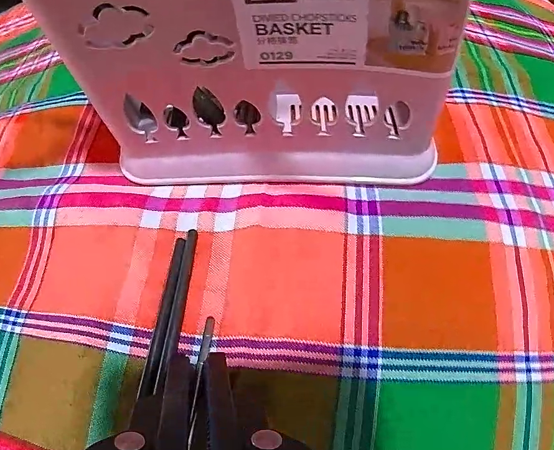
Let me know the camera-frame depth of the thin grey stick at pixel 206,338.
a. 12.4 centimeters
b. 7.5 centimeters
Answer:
a.
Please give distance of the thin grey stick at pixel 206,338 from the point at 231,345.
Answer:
0.9 centimeters
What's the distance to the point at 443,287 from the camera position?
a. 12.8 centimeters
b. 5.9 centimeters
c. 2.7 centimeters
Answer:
a.
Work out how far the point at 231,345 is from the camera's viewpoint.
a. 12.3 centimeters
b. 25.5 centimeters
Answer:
a.
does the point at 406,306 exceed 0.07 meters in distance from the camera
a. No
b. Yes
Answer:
b.
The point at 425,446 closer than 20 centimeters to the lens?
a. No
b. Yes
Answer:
b.
